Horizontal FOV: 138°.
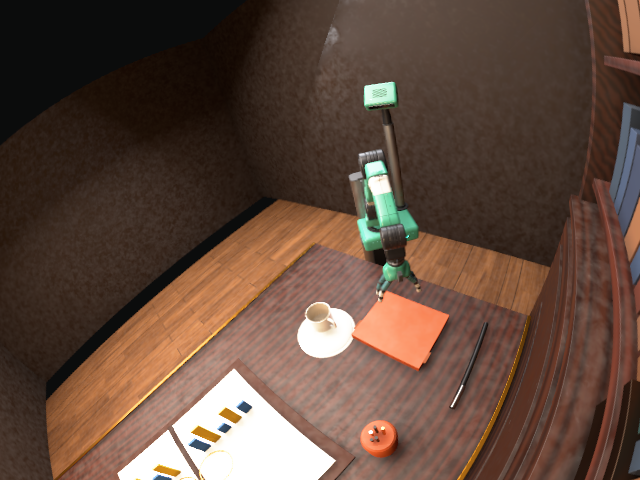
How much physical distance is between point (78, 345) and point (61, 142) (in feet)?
9.144

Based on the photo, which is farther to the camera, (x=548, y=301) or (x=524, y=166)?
(x=524, y=166)

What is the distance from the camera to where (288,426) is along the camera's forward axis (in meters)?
0.784

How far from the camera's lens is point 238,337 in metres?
1.214

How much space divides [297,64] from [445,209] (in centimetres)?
205.1

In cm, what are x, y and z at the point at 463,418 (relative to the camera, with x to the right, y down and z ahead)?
(48.0, 59.7, 65.5)

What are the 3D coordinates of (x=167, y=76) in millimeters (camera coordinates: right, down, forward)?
(-2072, -2222, 2710)

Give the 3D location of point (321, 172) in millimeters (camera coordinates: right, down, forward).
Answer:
(18, -813, 3126)

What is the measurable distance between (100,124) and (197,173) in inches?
63.46

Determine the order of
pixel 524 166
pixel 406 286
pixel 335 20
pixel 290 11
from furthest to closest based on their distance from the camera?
pixel 290 11 → pixel 335 20 → pixel 524 166 → pixel 406 286

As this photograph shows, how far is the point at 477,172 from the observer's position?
182.9 cm

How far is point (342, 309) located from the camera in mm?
1198

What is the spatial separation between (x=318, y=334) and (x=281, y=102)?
2667mm

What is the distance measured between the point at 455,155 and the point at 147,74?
12.276 ft

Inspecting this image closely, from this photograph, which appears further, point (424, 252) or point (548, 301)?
point (424, 252)

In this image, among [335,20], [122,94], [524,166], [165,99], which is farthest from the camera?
[165,99]

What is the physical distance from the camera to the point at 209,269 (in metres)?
3.160

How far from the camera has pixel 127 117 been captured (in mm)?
2516

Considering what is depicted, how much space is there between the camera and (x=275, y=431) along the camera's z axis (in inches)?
30.55

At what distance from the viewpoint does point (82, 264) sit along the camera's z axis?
2486 mm

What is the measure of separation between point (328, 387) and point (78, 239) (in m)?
3.502

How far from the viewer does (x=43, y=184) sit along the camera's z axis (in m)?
1.890

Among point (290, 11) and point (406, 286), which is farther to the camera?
point (290, 11)
